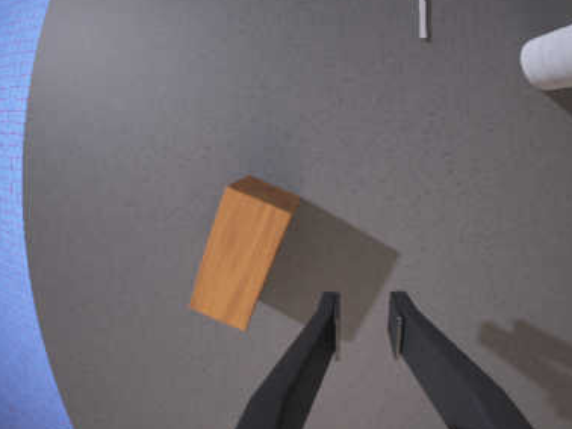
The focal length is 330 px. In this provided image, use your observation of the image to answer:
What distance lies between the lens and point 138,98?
221mm

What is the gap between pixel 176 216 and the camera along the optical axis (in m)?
0.237

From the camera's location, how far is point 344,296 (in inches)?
9.23

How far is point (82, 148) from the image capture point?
0.774 feet

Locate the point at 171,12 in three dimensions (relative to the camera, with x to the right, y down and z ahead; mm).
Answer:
(-88, -146, 204)

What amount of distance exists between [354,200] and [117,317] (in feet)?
0.756

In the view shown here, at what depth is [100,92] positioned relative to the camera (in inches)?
8.81

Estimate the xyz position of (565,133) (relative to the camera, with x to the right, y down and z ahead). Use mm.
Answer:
(202, -69, 181)

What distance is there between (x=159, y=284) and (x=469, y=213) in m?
0.242

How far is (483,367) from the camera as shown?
0.234m

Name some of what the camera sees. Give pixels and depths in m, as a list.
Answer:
- block [242,249]: 0.181 m

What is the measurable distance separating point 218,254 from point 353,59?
0.477 ft

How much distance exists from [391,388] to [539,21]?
32.6cm

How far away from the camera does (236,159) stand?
22.2 cm

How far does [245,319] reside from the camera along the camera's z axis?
0.192 metres
